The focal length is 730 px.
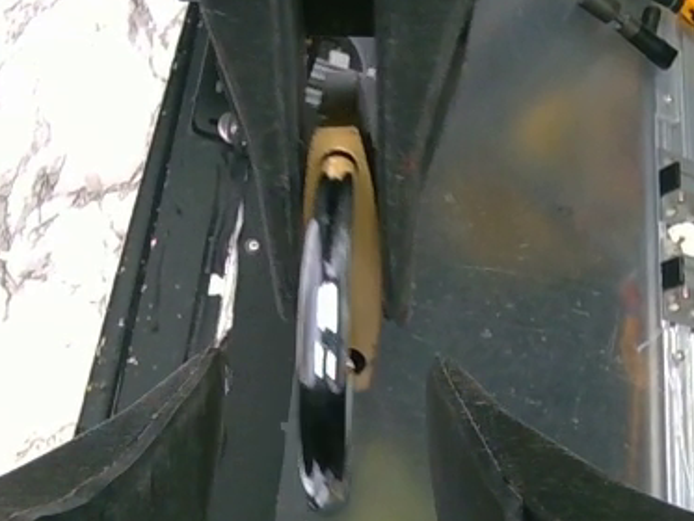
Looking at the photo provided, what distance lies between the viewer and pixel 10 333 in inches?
18.87

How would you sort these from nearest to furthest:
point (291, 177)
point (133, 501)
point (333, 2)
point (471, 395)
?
point (133, 501) → point (471, 395) → point (291, 177) → point (333, 2)

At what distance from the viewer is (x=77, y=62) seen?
0.553 m

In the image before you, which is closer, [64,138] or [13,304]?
[13,304]

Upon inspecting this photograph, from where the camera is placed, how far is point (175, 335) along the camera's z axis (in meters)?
0.524

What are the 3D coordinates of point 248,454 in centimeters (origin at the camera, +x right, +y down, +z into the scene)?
(-7.1, 14.0, 52.0)

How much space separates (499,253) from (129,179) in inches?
13.02

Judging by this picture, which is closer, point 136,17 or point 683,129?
point 136,17

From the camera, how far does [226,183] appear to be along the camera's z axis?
1.885 ft

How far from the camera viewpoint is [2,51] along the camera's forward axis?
20.93 inches

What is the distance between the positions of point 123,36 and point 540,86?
0.414 meters

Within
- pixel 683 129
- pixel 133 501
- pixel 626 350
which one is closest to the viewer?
pixel 133 501

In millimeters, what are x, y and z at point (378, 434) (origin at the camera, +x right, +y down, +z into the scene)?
(25, 136, 566)

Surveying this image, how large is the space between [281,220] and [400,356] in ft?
1.481

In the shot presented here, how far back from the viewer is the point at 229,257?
1.830 feet

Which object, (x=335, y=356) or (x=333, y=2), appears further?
(x=333, y=2)

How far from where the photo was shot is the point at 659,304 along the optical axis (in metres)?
0.738

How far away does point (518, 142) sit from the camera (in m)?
0.717

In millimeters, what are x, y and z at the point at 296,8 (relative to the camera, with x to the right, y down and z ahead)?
(-11, -54, 158)

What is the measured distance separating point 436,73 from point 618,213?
0.662m

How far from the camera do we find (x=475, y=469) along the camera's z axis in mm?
93

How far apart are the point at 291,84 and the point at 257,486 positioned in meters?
0.421

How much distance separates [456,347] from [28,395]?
336 mm
